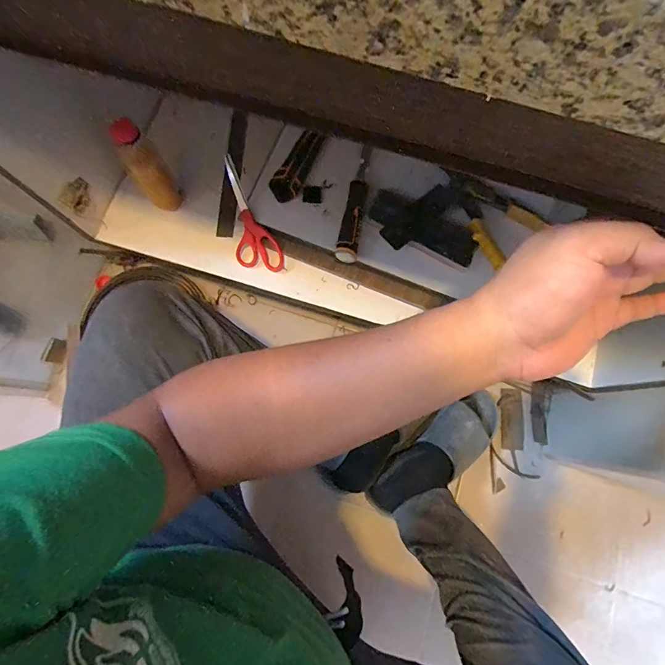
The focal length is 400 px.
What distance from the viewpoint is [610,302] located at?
254 millimetres

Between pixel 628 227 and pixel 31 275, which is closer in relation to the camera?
pixel 628 227

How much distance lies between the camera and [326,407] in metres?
0.26

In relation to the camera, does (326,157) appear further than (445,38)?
Yes

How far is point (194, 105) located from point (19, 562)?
670mm

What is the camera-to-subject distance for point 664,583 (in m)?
0.70

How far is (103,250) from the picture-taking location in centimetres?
79.7

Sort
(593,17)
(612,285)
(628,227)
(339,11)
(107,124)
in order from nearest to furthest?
1. (593,17)
2. (339,11)
3. (628,227)
4. (612,285)
5. (107,124)

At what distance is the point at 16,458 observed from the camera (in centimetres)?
21.0

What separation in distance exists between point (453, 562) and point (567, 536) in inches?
12.43

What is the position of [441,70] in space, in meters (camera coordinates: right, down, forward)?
(0.042, -0.101, 0.152)

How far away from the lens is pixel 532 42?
0.436 feet

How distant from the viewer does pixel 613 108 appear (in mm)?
146

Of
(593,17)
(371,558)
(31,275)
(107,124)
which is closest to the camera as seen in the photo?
(593,17)

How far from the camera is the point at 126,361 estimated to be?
447mm

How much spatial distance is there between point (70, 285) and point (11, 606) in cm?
81.2

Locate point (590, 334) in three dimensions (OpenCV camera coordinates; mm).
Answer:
(161, 1, 246)

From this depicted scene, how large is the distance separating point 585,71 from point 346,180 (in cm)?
53.0

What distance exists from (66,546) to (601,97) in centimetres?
30.4

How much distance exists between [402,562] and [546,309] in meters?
0.66

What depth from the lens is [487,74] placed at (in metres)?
0.15

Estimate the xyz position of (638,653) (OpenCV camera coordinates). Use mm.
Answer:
(521, 548, 674)

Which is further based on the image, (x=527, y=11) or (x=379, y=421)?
(x=379, y=421)
